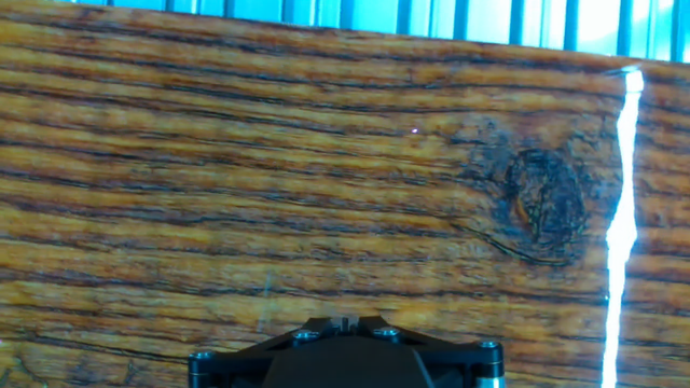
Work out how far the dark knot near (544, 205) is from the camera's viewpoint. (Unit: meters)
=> 0.348
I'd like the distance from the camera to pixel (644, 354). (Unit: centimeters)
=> 35.4
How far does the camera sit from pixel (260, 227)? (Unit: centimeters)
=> 33.6
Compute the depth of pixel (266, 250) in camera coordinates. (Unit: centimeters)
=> 33.7
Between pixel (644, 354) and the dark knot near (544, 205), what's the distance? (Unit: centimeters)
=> 13.2
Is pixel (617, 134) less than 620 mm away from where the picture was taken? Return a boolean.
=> true
